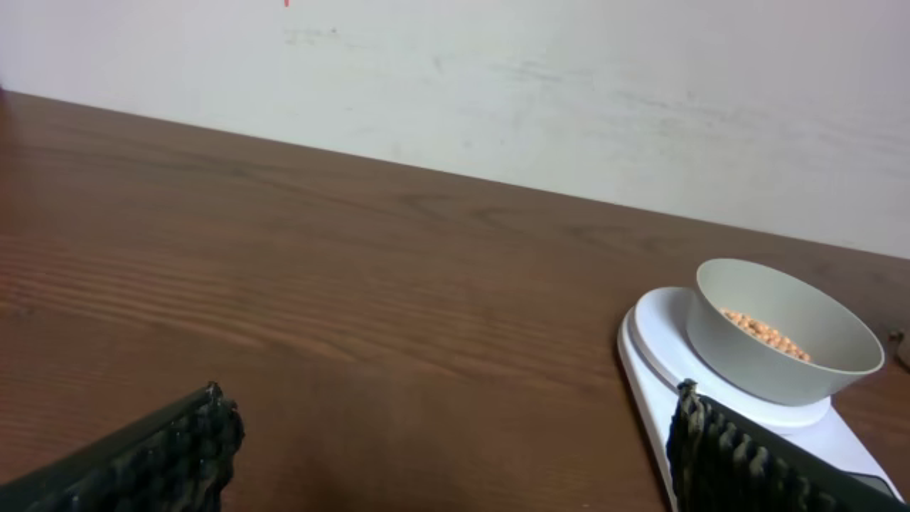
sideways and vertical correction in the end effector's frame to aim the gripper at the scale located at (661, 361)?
14.2 cm to the right, then 13.4 cm down
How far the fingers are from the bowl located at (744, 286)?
35.3 cm
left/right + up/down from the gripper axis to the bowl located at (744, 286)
22.7 cm to the right, then 10.9 cm down
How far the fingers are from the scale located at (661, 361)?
26.8 cm
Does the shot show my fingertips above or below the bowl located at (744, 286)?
below
